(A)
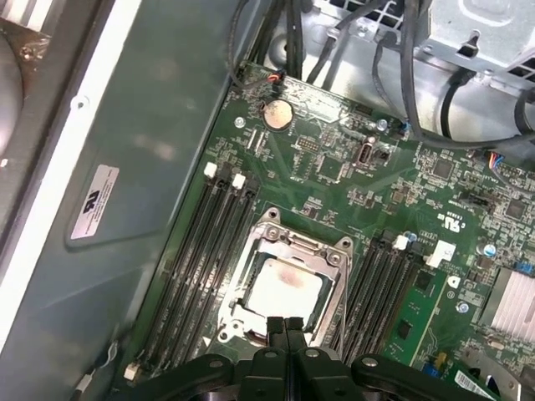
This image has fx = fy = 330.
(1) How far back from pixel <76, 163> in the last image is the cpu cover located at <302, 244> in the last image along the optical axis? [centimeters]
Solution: 13.9 centimeters.
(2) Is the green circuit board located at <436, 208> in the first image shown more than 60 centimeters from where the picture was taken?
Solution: No.
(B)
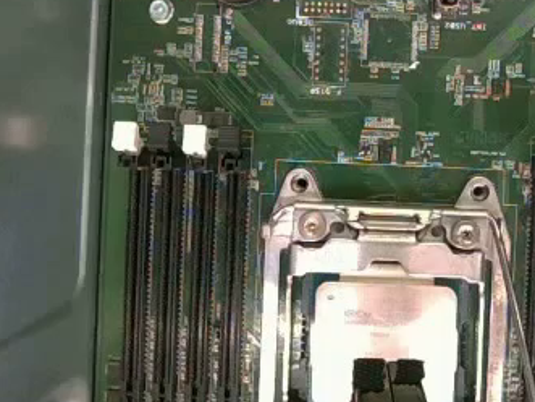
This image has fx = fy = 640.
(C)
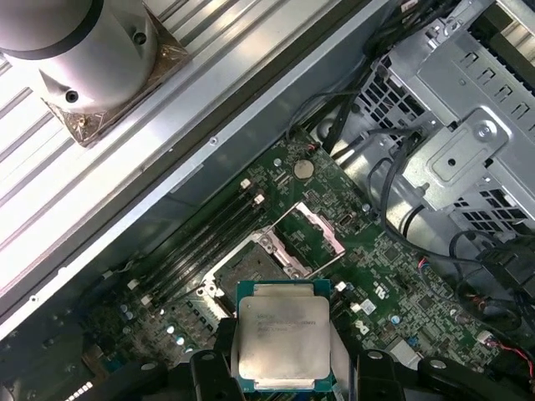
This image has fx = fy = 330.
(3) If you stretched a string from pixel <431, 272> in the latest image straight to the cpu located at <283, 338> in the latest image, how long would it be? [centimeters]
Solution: 23.8 centimeters.
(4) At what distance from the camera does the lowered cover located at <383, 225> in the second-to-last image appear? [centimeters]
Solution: 19.3 centimeters.
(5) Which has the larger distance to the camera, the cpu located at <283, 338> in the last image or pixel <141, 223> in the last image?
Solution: Pixel <141, 223> in the last image.
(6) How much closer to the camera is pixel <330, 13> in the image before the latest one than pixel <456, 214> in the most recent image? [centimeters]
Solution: 15.4 centimeters.
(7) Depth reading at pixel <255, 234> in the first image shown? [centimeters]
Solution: 23.4 centimeters.
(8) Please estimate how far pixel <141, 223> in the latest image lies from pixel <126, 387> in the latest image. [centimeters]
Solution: 16.7 centimeters.
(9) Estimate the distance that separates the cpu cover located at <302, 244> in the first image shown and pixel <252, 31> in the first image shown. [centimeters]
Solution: 15.7 centimeters.
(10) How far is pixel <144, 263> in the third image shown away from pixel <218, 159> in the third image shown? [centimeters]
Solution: 15.3 centimeters.
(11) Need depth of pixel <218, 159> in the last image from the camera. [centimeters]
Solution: 25.2 centimeters.
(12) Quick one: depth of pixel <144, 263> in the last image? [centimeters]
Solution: 33.6 centimeters.
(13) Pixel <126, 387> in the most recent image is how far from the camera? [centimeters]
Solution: 9.6 centimeters.
